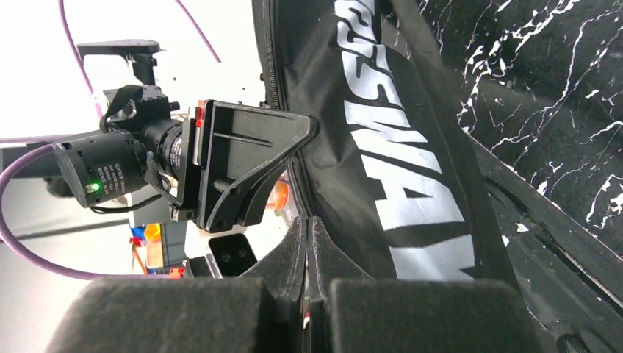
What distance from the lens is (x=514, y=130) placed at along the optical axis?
1.003 ft

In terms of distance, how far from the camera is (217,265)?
0.880 ft

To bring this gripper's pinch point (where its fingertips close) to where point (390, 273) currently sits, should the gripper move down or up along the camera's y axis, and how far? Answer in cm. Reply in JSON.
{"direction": "down", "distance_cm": 2.7}

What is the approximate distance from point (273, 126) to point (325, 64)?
6.0 cm

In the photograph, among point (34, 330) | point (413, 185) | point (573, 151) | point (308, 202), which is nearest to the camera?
point (413, 185)

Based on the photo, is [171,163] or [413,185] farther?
[171,163]

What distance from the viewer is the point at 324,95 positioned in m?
0.21

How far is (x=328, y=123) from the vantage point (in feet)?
0.68

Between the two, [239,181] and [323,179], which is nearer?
[323,179]

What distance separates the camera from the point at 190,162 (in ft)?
0.80

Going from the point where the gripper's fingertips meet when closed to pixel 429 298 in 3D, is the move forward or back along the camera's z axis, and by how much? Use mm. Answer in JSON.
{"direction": "back", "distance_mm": 117}

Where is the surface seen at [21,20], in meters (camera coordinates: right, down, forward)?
(-0.538, -0.295, 0.583)

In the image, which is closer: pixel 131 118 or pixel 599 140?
pixel 599 140

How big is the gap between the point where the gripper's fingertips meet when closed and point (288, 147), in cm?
7.4

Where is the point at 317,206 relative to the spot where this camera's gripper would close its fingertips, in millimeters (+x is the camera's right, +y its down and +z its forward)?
(5, -4, 47)

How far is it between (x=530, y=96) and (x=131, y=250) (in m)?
2.92

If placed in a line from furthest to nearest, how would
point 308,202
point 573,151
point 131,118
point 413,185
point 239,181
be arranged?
point 131,118 > point 573,151 > point 239,181 > point 308,202 > point 413,185

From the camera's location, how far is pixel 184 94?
535 mm

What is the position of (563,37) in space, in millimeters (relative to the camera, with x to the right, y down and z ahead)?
(207, -117, 258)

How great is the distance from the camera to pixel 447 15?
35.8cm

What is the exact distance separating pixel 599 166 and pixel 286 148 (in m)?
0.25

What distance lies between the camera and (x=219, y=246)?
0.28m

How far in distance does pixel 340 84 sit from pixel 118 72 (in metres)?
0.38

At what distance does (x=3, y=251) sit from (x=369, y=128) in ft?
11.70

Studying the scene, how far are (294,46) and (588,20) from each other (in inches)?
8.95

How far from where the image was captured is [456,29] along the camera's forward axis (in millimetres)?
350

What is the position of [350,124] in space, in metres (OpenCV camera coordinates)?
(0.025, -0.036, 0.207)
